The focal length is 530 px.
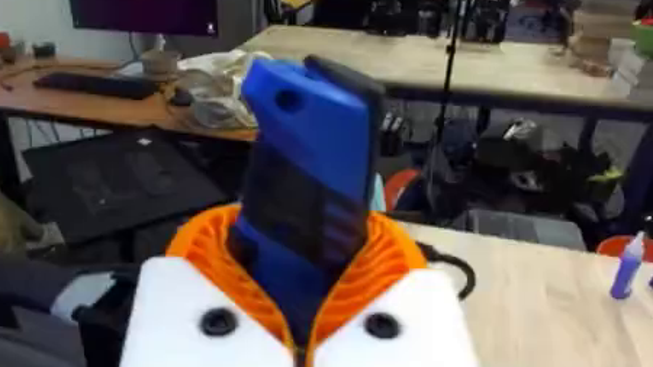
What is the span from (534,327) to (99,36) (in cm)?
249.3

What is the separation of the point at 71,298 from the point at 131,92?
53.45 inches

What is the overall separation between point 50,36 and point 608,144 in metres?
2.984

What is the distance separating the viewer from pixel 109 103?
5.109 ft

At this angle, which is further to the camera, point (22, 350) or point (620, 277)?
point (620, 277)

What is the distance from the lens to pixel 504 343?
66.8cm

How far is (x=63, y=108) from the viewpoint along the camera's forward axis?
1500mm

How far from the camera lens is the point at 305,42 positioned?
2.418 metres

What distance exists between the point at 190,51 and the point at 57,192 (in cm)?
196.3

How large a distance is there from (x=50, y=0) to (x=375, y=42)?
146.1 cm

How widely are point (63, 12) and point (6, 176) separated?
779 millimetres

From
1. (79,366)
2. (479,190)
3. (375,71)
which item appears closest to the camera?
(79,366)

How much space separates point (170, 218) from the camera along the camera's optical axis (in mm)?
815

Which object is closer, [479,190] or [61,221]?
[61,221]

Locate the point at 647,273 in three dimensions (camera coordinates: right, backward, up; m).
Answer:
(0.467, -0.813, -0.131)

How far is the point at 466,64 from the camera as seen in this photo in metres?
2.165

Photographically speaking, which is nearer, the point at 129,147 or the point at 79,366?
the point at 79,366

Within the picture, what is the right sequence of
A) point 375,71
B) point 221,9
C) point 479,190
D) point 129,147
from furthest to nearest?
point 221,9 > point 479,190 > point 375,71 > point 129,147

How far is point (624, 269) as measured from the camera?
2.389 feet

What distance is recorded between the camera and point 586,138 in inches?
93.02

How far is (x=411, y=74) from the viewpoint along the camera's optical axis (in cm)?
203.0

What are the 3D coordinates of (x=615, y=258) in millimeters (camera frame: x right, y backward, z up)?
(435, -839, -114)

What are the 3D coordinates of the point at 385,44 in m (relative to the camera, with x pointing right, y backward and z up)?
(0.268, -2.465, 0.645)
